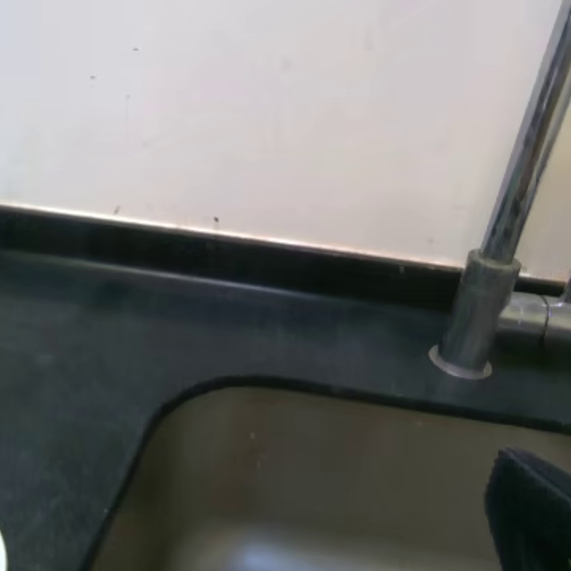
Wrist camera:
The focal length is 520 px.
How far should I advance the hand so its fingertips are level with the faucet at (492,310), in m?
0.255
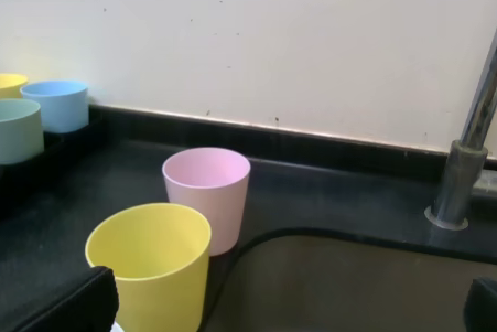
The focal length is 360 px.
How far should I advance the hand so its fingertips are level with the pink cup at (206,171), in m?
0.234
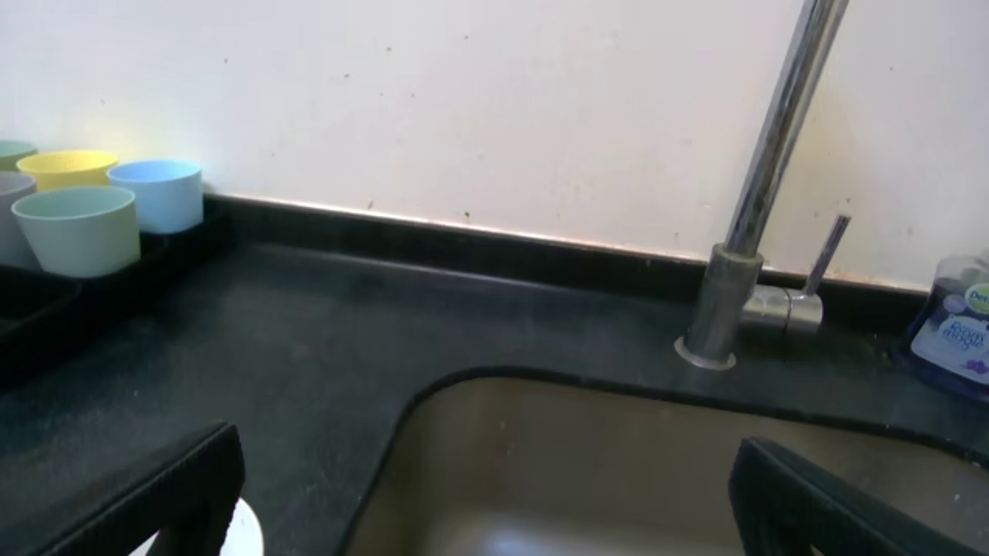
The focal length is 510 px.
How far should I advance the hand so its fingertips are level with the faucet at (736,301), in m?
0.255
